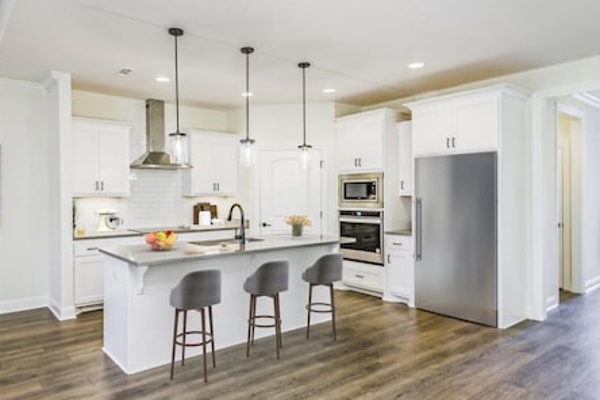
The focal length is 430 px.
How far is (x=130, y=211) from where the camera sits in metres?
5.81

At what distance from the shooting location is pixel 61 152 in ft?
14.8

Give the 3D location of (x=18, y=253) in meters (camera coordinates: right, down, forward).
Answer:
(-3.37, 0.64, 4.79)

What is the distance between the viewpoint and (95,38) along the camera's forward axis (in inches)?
138

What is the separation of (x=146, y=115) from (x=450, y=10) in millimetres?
4219

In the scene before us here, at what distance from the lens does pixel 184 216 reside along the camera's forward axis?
637 centimetres

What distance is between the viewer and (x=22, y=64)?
4.14 meters

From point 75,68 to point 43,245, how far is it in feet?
7.25

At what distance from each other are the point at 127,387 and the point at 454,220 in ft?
12.3

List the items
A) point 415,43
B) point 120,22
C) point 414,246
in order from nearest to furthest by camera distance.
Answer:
point 120,22 → point 415,43 → point 414,246

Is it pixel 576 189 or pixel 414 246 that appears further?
pixel 576 189

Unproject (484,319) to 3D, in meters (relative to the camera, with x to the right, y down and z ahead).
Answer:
(1.93, 1.26, 4.81)

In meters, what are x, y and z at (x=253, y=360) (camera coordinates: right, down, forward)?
(-0.41, 1.36, 3.63)

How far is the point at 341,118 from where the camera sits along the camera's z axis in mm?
6272

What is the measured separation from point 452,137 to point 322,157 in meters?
1.86

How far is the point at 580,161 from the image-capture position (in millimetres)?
6321

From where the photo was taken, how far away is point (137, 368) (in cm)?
328

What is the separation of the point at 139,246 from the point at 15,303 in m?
2.21

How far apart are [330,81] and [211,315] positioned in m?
3.18

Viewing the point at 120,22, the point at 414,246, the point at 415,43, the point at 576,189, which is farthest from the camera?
the point at 576,189

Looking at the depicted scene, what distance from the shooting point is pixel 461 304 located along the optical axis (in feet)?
16.4

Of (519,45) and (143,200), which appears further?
(143,200)

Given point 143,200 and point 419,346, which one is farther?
point 143,200
